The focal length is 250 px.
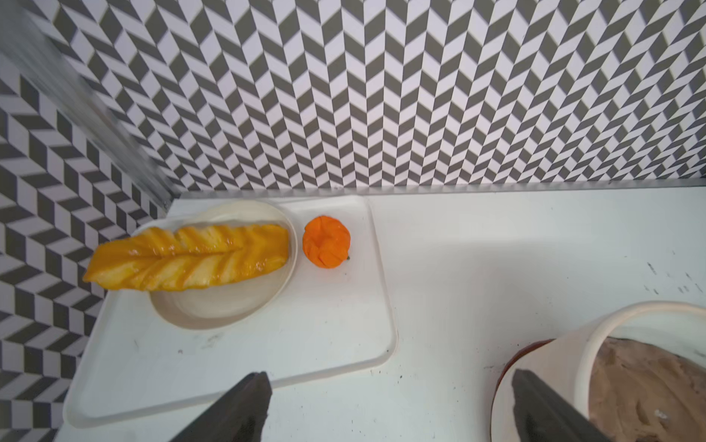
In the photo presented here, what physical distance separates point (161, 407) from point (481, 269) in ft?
1.50

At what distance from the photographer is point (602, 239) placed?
0.41 m

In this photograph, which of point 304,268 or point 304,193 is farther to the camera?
point 304,193

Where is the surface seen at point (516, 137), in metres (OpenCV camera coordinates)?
(0.287, -0.137, 0.431)

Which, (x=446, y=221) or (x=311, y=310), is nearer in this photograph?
(x=311, y=310)

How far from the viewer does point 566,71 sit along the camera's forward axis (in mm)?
350

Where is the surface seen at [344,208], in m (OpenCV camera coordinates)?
(-0.012, -0.019, 0.462)

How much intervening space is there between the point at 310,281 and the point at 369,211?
0.514 feet

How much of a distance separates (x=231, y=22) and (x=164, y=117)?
188mm

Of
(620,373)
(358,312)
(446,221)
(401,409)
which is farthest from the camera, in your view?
(446,221)

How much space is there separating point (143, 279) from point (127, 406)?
0.14 meters

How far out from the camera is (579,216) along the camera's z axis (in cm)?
44.2

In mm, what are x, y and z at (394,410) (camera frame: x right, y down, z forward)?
(49, 207, 285)

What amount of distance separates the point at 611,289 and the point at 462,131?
32.2 cm

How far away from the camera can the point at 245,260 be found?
341 millimetres

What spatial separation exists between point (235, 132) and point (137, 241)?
0.21 metres

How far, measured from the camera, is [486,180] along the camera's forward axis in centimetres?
49.9

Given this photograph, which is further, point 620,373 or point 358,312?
point 358,312

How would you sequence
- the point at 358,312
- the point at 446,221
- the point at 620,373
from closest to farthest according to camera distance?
the point at 620,373 < the point at 358,312 < the point at 446,221

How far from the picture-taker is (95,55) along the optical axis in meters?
0.34

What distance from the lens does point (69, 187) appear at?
0.36 meters

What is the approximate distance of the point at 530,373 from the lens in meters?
0.08

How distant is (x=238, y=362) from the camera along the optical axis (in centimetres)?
32.0
